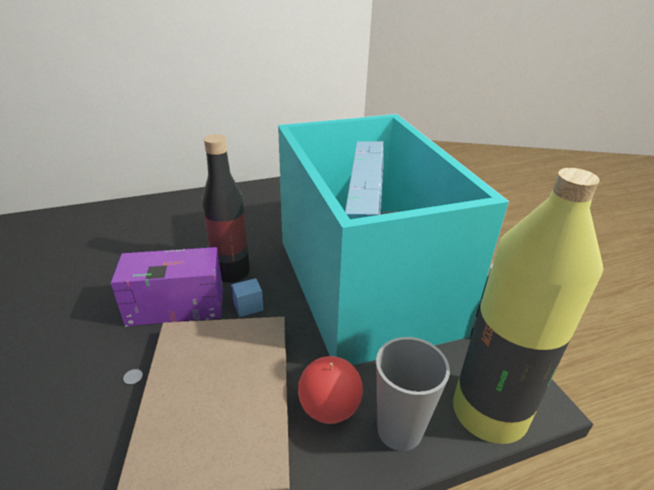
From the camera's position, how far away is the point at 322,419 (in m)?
0.500

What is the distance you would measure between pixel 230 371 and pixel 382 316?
19.6 centimetres

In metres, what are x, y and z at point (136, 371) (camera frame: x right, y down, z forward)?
(-0.243, 0.162, 0.579)

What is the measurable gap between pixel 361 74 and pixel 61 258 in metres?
0.680

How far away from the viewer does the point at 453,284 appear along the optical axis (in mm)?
569

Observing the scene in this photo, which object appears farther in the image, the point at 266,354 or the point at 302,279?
the point at 302,279

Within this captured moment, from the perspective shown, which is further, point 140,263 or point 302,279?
point 302,279

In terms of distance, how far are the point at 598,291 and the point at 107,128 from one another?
1.894 meters

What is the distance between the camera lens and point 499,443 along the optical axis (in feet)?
1.676

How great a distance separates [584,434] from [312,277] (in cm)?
38.6

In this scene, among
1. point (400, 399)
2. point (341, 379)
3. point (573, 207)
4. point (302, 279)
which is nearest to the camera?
point (573, 207)

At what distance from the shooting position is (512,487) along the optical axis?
1.214 meters

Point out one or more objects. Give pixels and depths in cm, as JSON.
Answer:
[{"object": "cup", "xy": [409, 374], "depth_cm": 50.8}, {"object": "bottle", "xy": [225, 212], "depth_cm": 65.5}, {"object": "box", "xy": [168, 286], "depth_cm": 61.5}]

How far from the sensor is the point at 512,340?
42.7 centimetres

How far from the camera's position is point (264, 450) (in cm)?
47.1

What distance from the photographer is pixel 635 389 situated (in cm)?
148.6

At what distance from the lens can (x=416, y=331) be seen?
600 mm

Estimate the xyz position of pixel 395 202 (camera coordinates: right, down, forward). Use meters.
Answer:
(0.117, -0.074, 0.781)
